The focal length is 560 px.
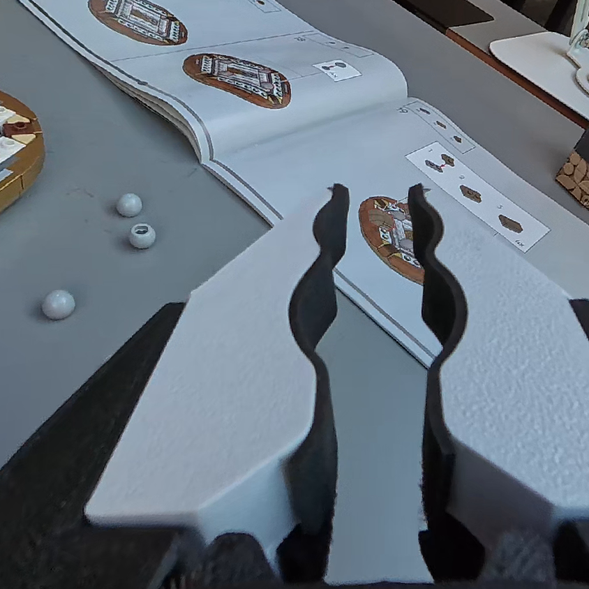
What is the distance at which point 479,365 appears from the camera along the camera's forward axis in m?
0.080

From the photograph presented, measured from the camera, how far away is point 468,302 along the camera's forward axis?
92 mm

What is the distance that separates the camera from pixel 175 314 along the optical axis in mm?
98

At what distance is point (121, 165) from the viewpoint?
274 millimetres

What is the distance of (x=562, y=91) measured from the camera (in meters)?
0.449

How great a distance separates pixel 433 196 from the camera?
11.9cm

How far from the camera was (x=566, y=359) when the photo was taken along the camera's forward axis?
0.259 feet

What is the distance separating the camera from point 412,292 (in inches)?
10.16

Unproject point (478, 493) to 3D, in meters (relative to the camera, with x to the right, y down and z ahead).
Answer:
(0.024, 0.024, 0.070)

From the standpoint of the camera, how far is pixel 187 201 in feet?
0.878
